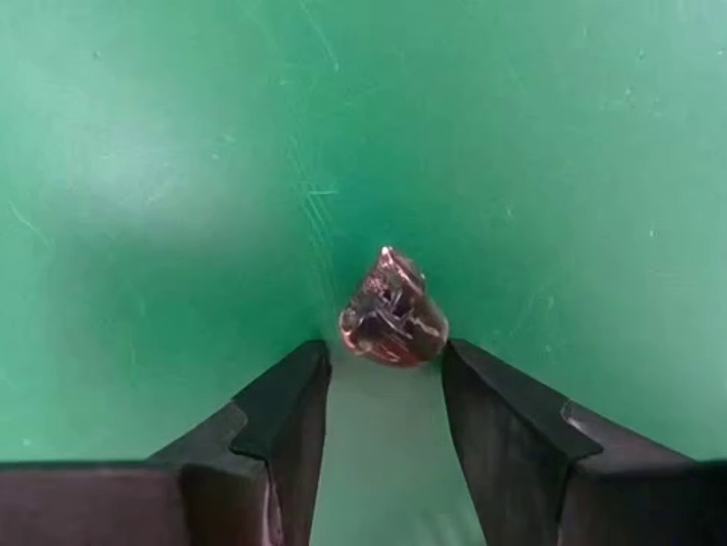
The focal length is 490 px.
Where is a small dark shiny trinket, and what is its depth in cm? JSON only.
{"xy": [393, 310], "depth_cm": 9.8}
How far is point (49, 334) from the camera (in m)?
0.096
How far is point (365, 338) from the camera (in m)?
0.099
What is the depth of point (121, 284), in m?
0.096
